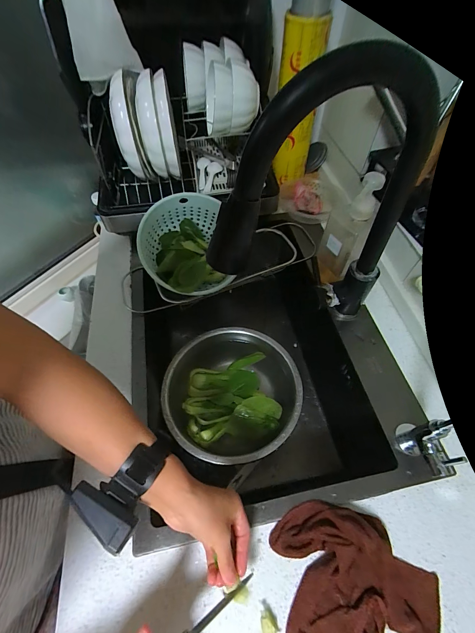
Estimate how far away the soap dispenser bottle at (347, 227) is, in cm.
47.9
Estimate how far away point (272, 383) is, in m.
0.54
